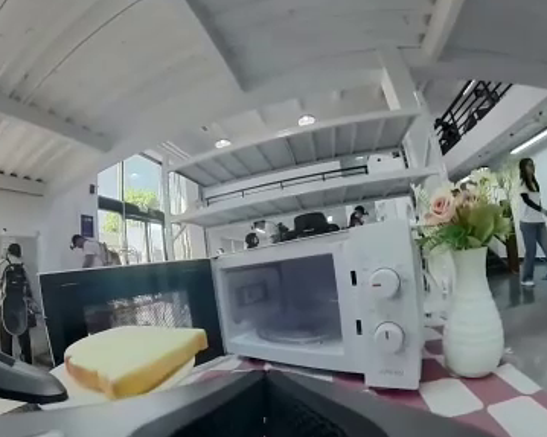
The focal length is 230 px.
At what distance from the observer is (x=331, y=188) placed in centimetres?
151.4

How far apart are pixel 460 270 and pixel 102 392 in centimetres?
46.8

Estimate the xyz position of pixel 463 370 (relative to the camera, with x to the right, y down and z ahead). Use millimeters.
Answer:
(301, 221, 246)

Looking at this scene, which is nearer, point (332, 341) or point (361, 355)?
point (361, 355)

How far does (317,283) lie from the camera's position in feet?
2.14

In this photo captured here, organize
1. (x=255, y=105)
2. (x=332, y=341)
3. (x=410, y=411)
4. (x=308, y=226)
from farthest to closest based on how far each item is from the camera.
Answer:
(x=255, y=105), (x=308, y=226), (x=332, y=341), (x=410, y=411)

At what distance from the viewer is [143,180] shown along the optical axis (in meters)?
5.28

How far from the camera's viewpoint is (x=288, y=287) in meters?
0.71

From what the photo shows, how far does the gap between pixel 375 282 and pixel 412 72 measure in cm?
268.4

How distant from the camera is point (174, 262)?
0.46 metres

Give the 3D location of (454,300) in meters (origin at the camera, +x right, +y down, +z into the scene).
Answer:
(0.291, 0.119, 0.295)

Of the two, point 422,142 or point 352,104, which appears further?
point 352,104

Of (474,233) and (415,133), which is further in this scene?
(415,133)

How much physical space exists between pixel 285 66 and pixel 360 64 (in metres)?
0.74

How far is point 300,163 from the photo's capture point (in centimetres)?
213.2

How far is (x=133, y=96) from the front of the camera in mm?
2262

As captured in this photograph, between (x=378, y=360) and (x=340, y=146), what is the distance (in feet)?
6.05

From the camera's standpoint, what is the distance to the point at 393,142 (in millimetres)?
1859

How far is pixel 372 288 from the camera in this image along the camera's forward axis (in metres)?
0.28

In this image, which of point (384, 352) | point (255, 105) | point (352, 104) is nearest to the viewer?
point (384, 352)

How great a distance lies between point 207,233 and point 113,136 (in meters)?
2.12

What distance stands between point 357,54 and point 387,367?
2705 mm

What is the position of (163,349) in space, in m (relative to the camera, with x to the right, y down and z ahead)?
(-0.105, 0.121, 0.182)
